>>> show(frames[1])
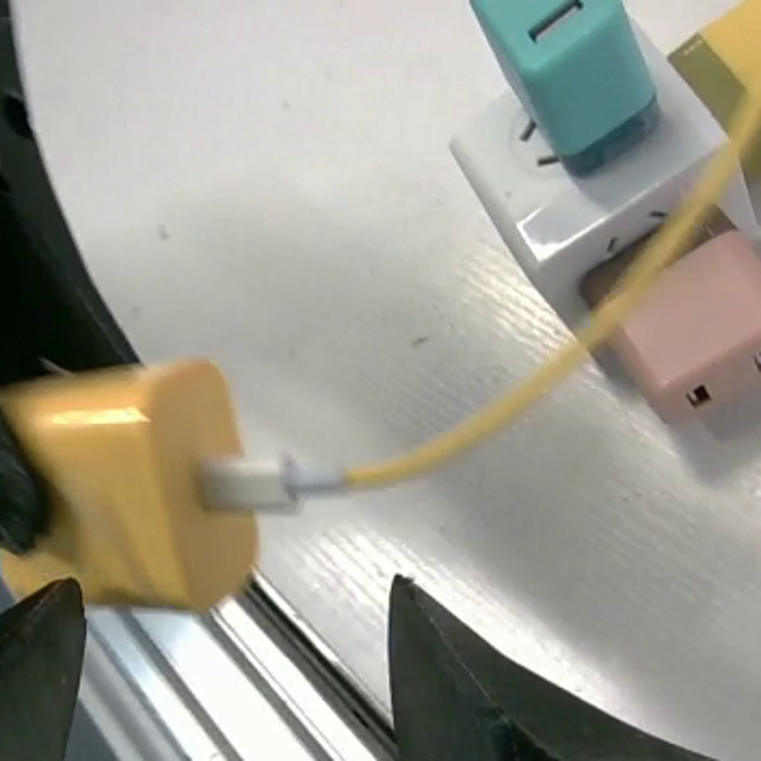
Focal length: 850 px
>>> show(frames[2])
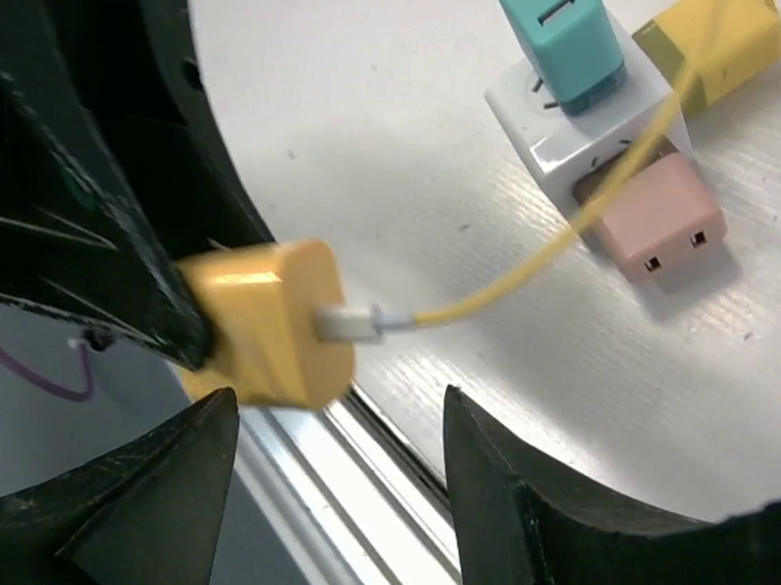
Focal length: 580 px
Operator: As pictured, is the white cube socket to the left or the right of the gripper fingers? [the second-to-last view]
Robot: right
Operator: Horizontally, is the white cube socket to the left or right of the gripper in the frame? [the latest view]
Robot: right
